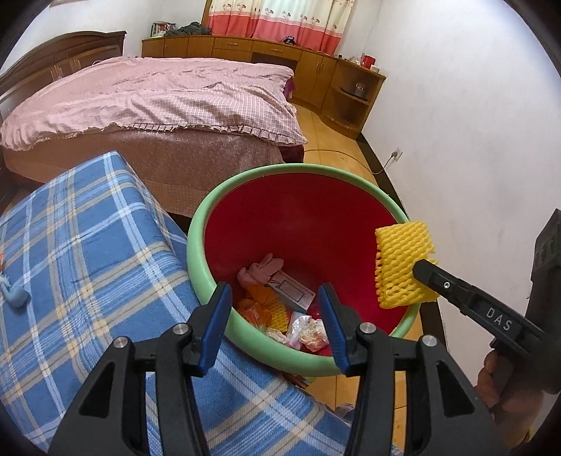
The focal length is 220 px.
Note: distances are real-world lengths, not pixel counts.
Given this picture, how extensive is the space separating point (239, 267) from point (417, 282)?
0.289 meters

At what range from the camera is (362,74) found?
1728mm

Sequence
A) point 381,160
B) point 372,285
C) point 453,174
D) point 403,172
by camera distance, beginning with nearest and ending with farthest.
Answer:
point 372,285, point 453,174, point 403,172, point 381,160

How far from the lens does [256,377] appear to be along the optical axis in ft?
0.415

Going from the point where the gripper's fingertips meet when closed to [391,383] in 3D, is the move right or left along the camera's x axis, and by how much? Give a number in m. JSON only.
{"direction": "right", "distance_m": 0.035}

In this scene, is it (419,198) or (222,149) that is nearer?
(222,149)

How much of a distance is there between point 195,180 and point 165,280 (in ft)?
1.733

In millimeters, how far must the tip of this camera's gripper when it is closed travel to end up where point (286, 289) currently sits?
275

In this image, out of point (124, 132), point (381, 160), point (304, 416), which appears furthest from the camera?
point (381, 160)

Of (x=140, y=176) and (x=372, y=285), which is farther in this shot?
(x=140, y=176)

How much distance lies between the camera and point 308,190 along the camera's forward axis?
0.957 ft

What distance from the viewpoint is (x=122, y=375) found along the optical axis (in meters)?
0.046

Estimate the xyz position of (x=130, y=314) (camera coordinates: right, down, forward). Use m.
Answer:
(-0.115, 0.064, 0.131)

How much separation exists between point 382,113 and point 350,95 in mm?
453

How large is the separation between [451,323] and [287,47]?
10.020ft

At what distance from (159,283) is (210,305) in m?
0.088

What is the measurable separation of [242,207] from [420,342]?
231mm

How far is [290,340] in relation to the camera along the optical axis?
1.120 ft

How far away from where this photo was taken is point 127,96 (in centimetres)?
55.1

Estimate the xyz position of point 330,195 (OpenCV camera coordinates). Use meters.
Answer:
(0.074, -0.051, 0.294)

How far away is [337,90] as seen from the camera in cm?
187.9

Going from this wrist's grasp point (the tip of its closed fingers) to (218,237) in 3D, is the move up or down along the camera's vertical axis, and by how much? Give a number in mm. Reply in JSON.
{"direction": "up", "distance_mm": 29}

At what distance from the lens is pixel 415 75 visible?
1.042 meters

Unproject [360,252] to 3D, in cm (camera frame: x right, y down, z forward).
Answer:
(12.4, 3.0, 30.7)

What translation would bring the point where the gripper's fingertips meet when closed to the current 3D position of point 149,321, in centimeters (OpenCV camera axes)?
(-9.7, 3.3, 0.2)

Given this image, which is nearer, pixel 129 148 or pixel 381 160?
pixel 129 148

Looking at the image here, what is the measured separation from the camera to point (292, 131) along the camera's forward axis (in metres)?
0.579
